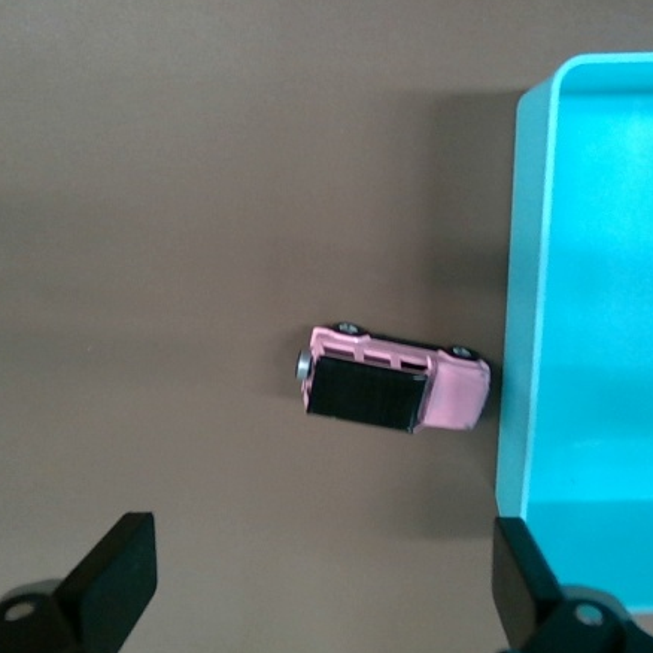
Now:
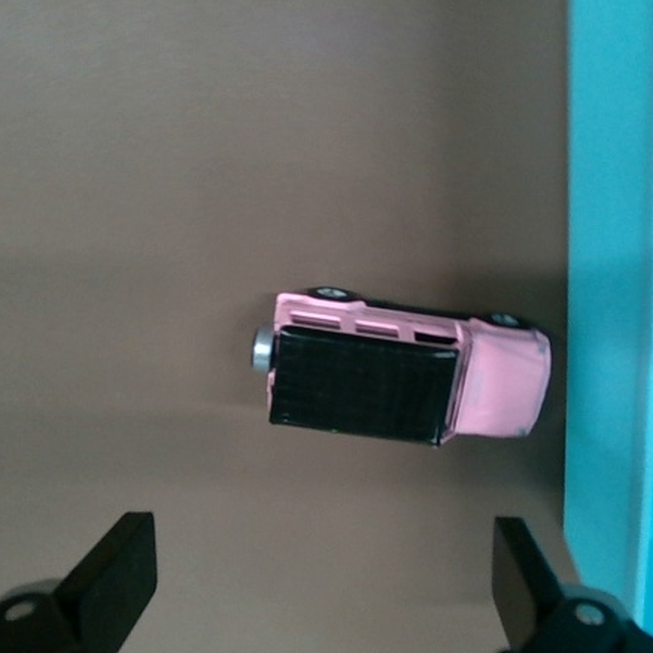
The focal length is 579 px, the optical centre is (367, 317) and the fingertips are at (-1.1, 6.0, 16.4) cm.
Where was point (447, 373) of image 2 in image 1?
[419, 389]
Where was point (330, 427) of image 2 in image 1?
[344, 417]
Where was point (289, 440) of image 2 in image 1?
[314, 423]
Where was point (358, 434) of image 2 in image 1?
[361, 423]
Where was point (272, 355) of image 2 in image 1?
[309, 370]
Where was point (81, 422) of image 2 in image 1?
[171, 403]
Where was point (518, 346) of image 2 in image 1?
[467, 372]
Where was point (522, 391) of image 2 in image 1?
[469, 401]
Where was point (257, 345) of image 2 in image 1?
[299, 363]
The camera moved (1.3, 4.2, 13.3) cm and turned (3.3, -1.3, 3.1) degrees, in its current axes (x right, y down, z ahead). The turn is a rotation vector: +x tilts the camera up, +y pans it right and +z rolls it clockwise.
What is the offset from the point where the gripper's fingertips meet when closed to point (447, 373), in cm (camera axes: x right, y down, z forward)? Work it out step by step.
Same point in image 1: (419, 389)
Lens distortion: small
Corrected for the turn = (419, 389) rotated by (-3.3, 1.3, -3.1) degrees = (438, 420)
Disparity in y = 420 - 373 = 47 px
Pixels from centre = 420 - 317 = 103 px
Depth = (focal length * move down - pixels from centre * move ahead) / disparity = (579 * 4.2 - 103 * 13.3) / 47 = (2431.8 - 1369.9) / 47 = 1061.9 / 47 = 22.6 cm
Right of the camera = (x - centre x) * depth / focal length = (447 - 367) * 22.6 / 579 = 3.1 cm
Down from the camera = (y - centre y) * depth / focal length = (373 - 317) * 22.6 / 579 = 2.2 cm
From the fingertips = (right, down, depth) - fingertips = (3.1, 2.2, 22.6) - (-1.1, 6.0, 16.4) = (4.2, -3.8, 6.2) cm
Is that point where the fingertips would close? no
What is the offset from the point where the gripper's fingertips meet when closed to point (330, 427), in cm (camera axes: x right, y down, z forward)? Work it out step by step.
Same point in image 1: (344, 417)
Lens distortion: small
Corrected for the turn = (344, 417) rotated by (-3.3, 1.3, -3.1) degrees = (363, 452)
Disparity in x = 363 - 330 = 33 px
Pixels from centre = 363 - 367 = -4 px
Depth = (focal length * move right - pixels from centre * move ahead) / disparity = (579 * 1.3 - (-4) * 13.3) / 33 = (752.7 - (-53.2)) / 33 = 805.9 / 33 = 24.4 cm
Right of the camera = (x - centre x) * depth / focal length = (330 - 367) * 24.4 / 579 = -1.6 cm
Down from the camera = (y - centre y) * depth / focal length = (427 - 317) * 24.4 / 579 = 4.6 cm
From the fingertips = (right, down, depth) - fingertips = (-1.6, 4.6, 24.4) - (-1.1, 6.0, 16.4) = (-0.5, -1.4, 8.0) cm
Is that point where the fingertips would close? no
